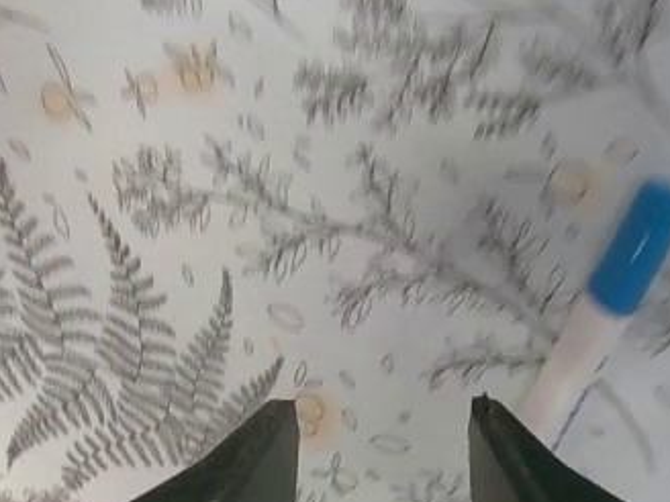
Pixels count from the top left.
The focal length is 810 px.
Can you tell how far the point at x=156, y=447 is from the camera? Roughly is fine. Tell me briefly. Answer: I'd say 25 cm.
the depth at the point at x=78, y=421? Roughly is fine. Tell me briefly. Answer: Close to 25 cm.
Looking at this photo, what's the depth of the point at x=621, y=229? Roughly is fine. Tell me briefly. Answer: Roughly 18 cm.
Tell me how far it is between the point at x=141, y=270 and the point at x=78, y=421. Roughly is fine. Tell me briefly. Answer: That's roughly 6 cm.
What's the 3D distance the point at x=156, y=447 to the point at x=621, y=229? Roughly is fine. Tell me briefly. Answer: Straight line: 15 cm.
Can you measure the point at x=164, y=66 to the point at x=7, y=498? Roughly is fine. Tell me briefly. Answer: Just about 16 cm.
